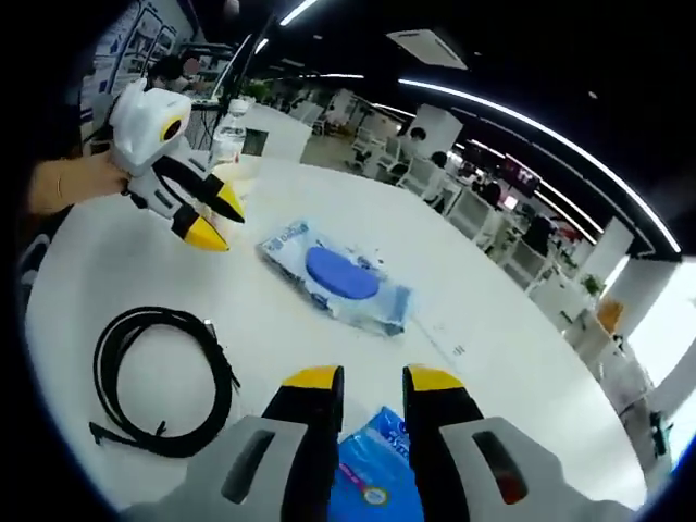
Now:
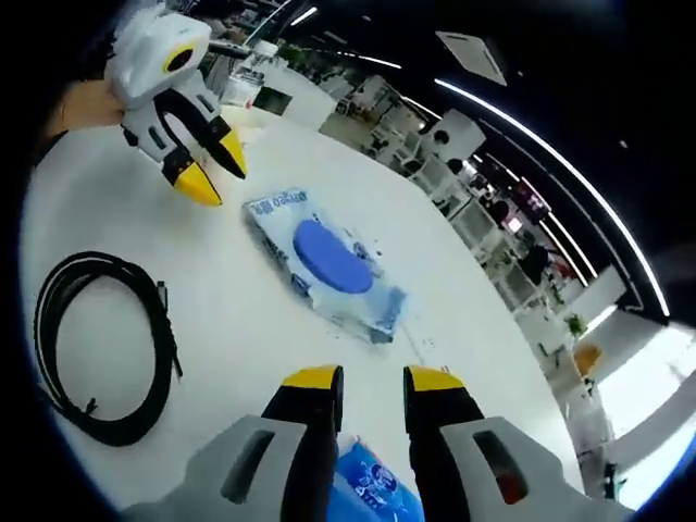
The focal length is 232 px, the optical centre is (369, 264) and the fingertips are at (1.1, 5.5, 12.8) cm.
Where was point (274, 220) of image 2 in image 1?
[285, 253]
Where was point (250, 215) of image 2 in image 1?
[265, 253]
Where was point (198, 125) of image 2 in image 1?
[194, 184]
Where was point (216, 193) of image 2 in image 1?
[223, 240]
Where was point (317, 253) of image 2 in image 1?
[327, 273]
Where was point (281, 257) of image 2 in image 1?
[299, 281]
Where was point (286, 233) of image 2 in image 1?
[298, 261]
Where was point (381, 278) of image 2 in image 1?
[386, 282]
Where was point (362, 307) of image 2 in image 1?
[373, 308]
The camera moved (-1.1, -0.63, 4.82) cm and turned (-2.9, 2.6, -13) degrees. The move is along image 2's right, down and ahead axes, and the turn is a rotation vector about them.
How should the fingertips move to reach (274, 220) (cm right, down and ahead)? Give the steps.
Match in image 1: (285, 253)
Lens distortion: small
Corrected for the turn = (285, 253) rotated by (2.9, -2.6, 13) degrees = (279, 221)
Shift in x = 279 - 274 = 5 px, too small to triangulate
Depth ~ 24.6 cm
Right of the camera ~ -10.9 cm
Down from the camera ~ -5.1 cm
From the fingertips = (right, down, depth) - fingertips = (-10.9, -5.1, 24.6) - (1.1, 5.5, 12.8) = (-12.0, -10.6, 11.8) cm
If I closed now, would that point be between the fingertips? no
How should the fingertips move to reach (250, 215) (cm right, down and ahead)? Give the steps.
Match in image 1: (265, 253)
Lens distortion: too large to triangulate
Depth ~ 24.0 cm
Right of the camera ~ -13.9 cm
Down from the camera ~ -5.7 cm
From the fingertips = (right, down, depth) - fingertips = (-13.9, -5.7, 24.0) - (1.1, 5.5, 12.8) = (-15.0, -11.2, 11.2) cm
If I closed now, would that point be between the fingertips? no
